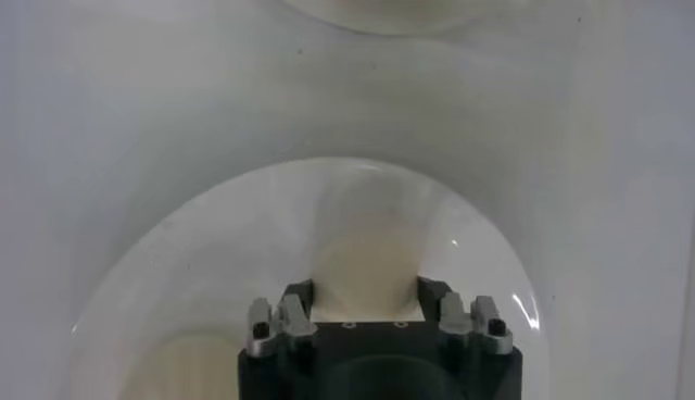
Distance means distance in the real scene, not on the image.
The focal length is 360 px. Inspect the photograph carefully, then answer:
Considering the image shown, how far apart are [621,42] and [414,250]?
0.27 meters

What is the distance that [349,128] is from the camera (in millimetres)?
252

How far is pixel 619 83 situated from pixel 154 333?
1.340 ft

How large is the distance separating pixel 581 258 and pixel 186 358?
0.32m

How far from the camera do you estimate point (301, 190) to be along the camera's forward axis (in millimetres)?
218

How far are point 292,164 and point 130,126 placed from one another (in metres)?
0.10

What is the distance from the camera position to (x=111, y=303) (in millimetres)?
194

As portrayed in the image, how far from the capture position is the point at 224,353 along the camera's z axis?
0.22m

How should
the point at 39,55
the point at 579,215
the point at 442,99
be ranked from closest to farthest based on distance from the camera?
the point at 39,55, the point at 442,99, the point at 579,215

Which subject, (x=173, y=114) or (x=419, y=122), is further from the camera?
(x=419, y=122)

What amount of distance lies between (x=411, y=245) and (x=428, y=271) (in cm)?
2.6

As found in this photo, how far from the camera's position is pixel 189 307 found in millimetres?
214

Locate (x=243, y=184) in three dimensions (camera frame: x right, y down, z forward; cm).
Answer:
(-6.2, -1.1, 20.6)

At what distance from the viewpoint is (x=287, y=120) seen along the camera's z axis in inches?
9.46

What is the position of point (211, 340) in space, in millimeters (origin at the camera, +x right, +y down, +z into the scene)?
(-86, 83, 219)

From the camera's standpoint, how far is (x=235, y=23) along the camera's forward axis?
0.752 feet

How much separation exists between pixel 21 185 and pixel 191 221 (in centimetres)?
9.7

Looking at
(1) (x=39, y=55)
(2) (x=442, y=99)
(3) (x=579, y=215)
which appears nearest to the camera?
(1) (x=39, y=55)

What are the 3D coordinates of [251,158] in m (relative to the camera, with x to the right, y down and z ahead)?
(-0.065, -0.030, 0.234)

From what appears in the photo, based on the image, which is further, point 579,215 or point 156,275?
point 579,215

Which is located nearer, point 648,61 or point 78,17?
point 78,17

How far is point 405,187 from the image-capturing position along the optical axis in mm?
235

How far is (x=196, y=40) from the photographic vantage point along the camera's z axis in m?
0.22
